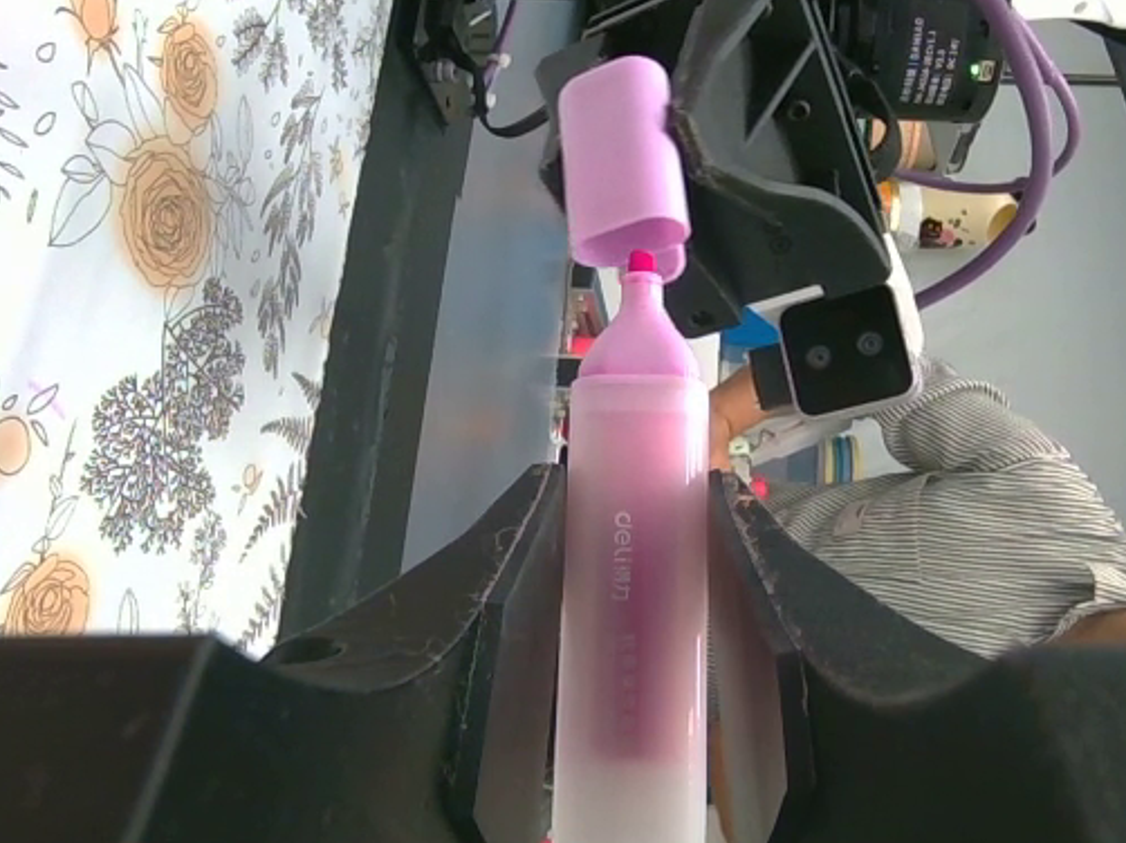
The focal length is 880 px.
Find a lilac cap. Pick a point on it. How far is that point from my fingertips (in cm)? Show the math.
Where the fingertips would meet: pixel (631, 489), depth ~ 14.9 cm
Lilac cap: pixel (624, 193), depth ~ 16.5 cm
Forward = object depth - fingertip depth = 16.5 - 14.9 = 1.6 cm
Right of the fingertips ~ -0.1 cm
Down from the fingertips ~ -5.3 cm
Distance = sqrt(forward**2 + right**2 + down**2) = sqrt(1.6**2 + (-0.1)**2 + (-5.3)**2) = 5.5 cm
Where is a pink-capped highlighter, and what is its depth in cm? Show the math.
Pixel: (629, 783)
Edge pixels: (568, 474), (704, 475)
Size in pixels = sqrt((704 - 568)**2 + (475 - 474)**2) = 136 px
Actual size ~ 2.2 cm
Depth = focal length * actual size / size in pixels = 880 * 2.2 / 136 = 14.2 cm
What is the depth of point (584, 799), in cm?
13.4
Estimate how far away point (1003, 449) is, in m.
1.079
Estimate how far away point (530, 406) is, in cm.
75.4
